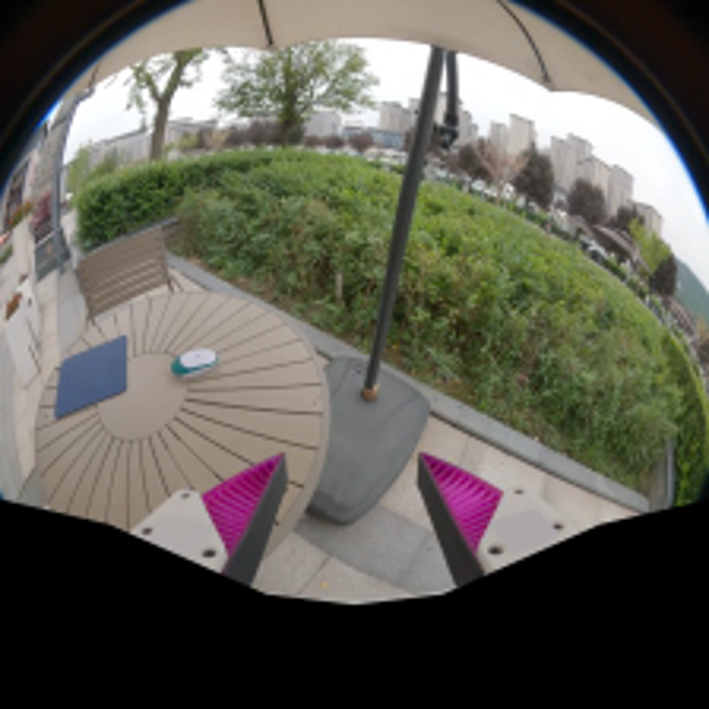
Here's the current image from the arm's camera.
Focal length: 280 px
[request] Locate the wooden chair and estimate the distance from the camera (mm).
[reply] (128, 276), 883 millimetres
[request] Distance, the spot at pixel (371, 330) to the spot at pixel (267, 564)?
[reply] Roughly 1423 millimetres
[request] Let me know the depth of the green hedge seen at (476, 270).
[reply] Roughly 1414 millimetres
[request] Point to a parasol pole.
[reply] (406, 223)
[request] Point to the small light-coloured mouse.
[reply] (197, 365)
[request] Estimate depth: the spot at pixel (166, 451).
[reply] Roughly 360 millimetres
